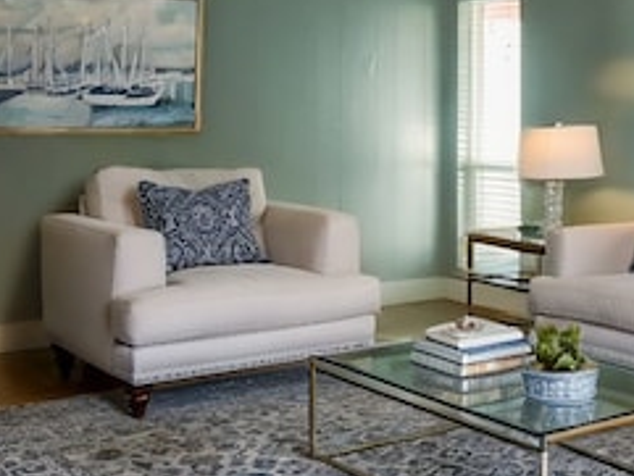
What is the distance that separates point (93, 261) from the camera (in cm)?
506

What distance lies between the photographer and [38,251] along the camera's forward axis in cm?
619

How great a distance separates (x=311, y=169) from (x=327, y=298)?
190cm

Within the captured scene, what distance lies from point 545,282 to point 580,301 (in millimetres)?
254

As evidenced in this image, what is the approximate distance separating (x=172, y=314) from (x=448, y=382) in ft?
4.53

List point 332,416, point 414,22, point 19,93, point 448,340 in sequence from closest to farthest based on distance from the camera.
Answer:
1. point 448,340
2. point 332,416
3. point 19,93
4. point 414,22

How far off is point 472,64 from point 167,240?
2.57m

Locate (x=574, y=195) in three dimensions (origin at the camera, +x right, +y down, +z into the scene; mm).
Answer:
(1424, -231, 6422)

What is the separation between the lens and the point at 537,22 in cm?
656

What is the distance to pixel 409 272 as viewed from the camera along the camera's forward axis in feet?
24.0

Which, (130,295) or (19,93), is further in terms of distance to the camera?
(19,93)

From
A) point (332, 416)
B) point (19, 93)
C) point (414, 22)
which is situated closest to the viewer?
point (332, 416)

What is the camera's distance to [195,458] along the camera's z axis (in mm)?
4259

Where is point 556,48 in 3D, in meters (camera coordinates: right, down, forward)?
(1.33, -1.06, 6.45)

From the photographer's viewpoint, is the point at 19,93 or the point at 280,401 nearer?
the point at 280,401

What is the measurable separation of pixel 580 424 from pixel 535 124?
11.8 ft

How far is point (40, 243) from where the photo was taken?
19.6ft

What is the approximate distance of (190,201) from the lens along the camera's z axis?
18.3ft

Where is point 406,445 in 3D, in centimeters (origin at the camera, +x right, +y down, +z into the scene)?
(33, 75, 433)

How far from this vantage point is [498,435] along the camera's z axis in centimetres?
329

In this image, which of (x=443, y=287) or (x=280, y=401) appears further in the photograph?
(x=443, y=287)

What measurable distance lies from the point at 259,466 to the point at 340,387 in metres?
1.10

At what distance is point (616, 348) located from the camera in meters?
4.84
